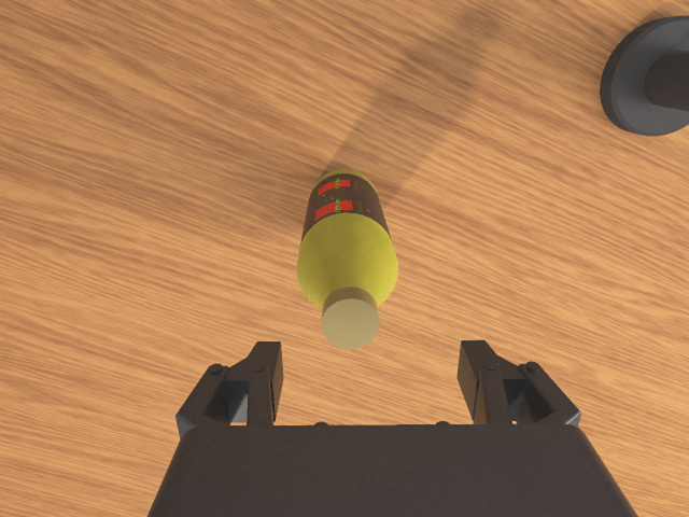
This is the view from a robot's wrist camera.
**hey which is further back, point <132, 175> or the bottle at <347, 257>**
Point <132, 175> is the farther one.

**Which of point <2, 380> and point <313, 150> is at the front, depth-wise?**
Going with point <313, 150>.

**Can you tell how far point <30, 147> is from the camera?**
Its depth is about 15.4 inches.

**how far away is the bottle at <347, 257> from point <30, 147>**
About 12.6 inches apart.

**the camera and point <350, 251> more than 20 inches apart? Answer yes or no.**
No.

